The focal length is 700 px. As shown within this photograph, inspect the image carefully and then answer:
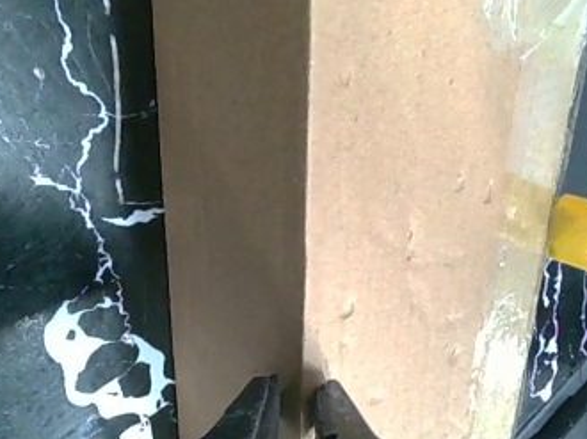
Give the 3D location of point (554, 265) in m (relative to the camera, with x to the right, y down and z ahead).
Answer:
(0.119, 0.021, 0.314)

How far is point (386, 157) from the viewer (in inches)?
5.53

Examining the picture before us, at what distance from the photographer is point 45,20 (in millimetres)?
141

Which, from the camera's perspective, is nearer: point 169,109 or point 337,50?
point 337,50

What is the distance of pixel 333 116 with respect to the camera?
128 millimetres

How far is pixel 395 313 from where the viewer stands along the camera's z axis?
15.6 cm

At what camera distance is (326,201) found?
0.435 ft

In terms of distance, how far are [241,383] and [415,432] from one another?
0.165ft

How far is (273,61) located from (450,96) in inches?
1.66

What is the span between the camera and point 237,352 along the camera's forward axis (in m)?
0.157

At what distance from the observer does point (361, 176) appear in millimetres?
137

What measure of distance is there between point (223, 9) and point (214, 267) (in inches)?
2.13

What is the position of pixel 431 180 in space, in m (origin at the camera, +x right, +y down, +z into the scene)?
(0.030, -0.008, 0.152)

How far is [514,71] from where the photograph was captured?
16.1 centimetres

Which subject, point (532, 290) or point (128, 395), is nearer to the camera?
point (128, 395)

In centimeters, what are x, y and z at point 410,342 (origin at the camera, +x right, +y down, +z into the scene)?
(2.8, 2.9, 16.3)

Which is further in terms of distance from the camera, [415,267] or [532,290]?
[532,290]

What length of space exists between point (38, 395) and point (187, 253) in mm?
48

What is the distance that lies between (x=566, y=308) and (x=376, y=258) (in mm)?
225

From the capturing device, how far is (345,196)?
0.445ft

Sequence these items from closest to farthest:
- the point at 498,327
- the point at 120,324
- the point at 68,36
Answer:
the point at 68,36
the point at 120,324
the point at 498,327

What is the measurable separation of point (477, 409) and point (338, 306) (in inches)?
3.02

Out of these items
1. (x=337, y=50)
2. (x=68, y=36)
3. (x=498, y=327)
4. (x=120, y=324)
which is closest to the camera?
(x=337, y=50)
